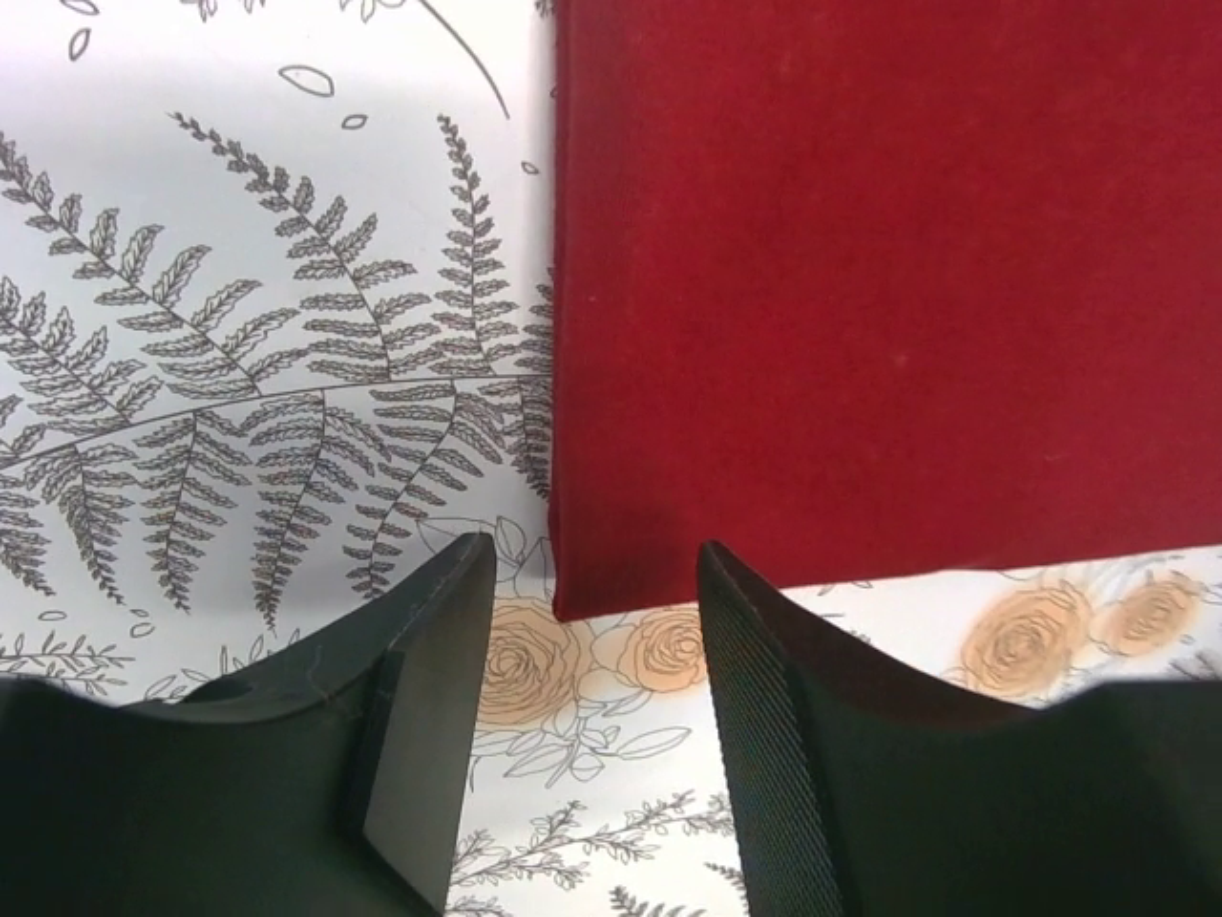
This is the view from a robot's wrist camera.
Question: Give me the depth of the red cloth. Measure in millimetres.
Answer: Approximately 149 mm

